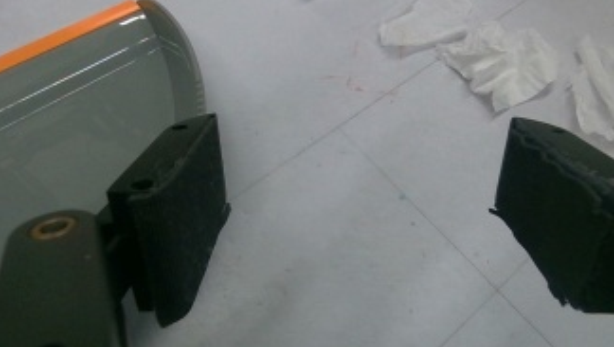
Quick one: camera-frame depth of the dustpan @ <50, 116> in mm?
~190 mm
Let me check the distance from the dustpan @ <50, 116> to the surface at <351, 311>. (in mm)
~156 mm
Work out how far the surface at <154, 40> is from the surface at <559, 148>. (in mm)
~186 mm
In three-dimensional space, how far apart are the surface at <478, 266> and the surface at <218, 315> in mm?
~98 mm
